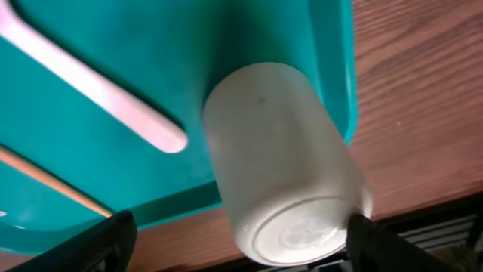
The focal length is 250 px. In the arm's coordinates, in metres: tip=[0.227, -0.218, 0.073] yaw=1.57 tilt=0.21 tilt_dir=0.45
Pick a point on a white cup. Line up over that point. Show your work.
White cup: pixel (292, 187)
Spot straight below the gripper: (239, 223)
Error right in the image ≈ 0.019 m
Error up in the image ≈ 0.018 m
Image right, in the arm's axes = (cos(yaw), sin(yaw)) = (cos(1.57), sin(1.57)) = (0.001, 1.000)
Image up, in the arm's axes = (-sin(yaw), cos(yaw)) = (-1.000, 0.001)
Move = error right · image right + error up · image up = 0.019 · (0.001, 1.000) + 0.018 · (-1.000, 0.001) = (-0.018, 0.019) m
New position = tip + move = (0.227, -0.218) + (-0.018, 0.019) = (0.209, -0.199) m
Length of the move = √((-0.018)² + 0.019²) = 0.026 m
Lined up before moving (within 0.02 m)? 0.026 ≥ 0.02, so no
